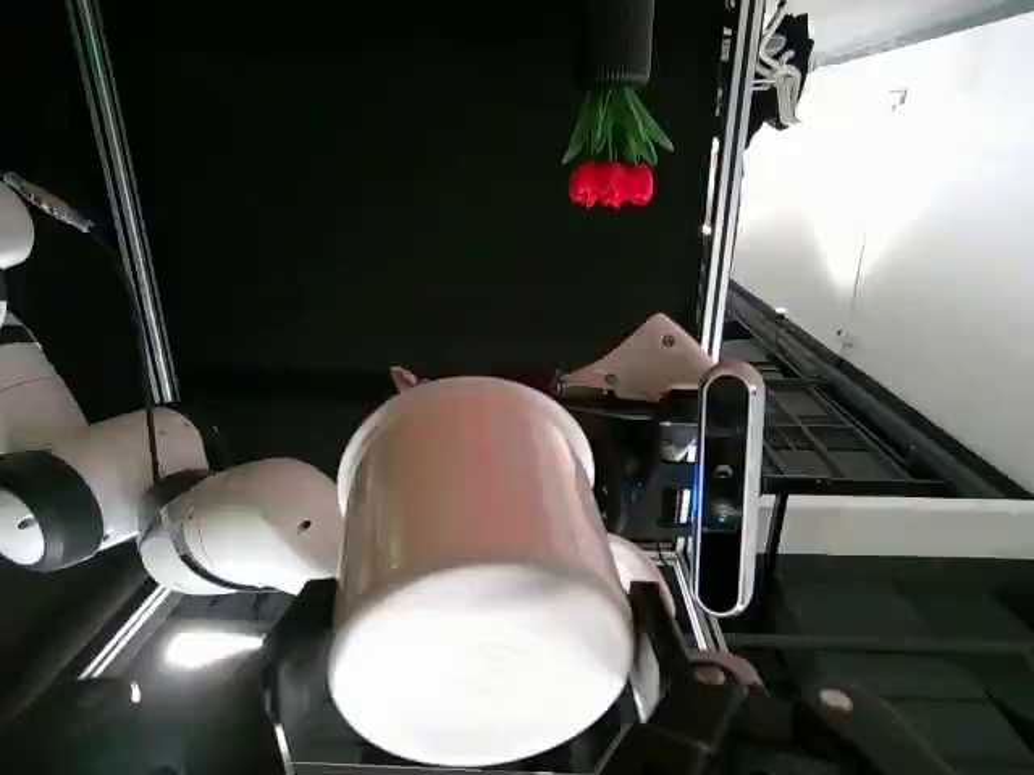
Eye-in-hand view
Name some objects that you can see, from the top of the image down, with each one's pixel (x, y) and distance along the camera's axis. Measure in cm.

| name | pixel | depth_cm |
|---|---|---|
| black ribbed vase | [614, 37] | 72.2 |
| red flower bouquet | [614, 136] | 76.7 |

